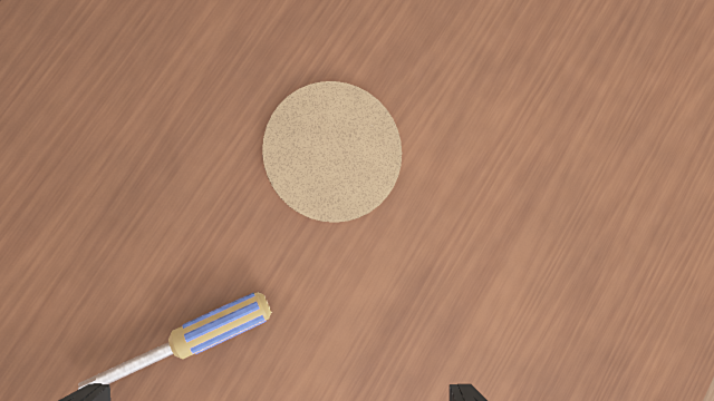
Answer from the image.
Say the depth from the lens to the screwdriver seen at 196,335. 10.1 inches
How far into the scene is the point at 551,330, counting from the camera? 13.1 inches
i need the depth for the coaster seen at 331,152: 11.5 inches
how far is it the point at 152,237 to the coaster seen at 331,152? 4.8 inches
